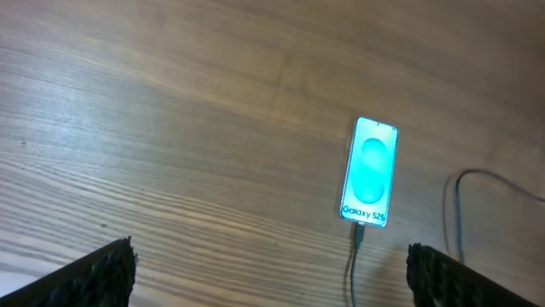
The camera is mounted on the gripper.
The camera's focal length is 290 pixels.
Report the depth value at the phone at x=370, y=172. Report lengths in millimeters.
Somewhere near 409 millimeters.
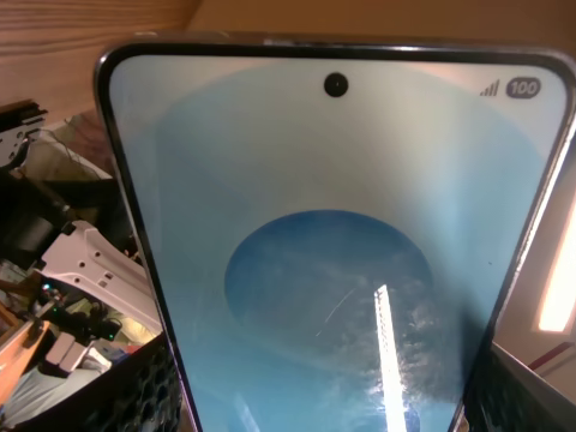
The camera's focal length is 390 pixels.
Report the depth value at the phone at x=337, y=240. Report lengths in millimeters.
Somewhere near 68 millimeters.
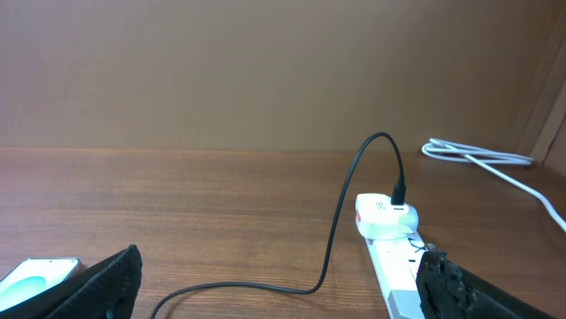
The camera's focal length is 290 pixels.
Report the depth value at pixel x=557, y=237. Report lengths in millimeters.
Somewhere near 395 millimeters.
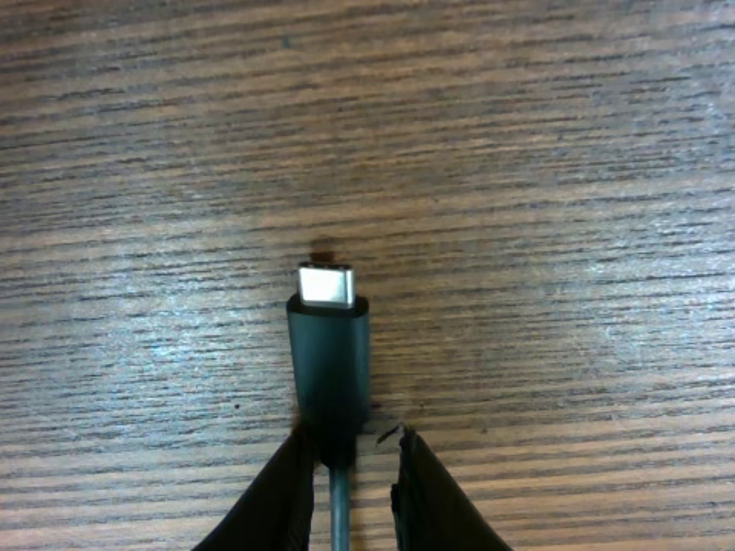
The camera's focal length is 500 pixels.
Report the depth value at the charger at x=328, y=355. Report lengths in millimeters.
Somewhere near 80 millimeters.
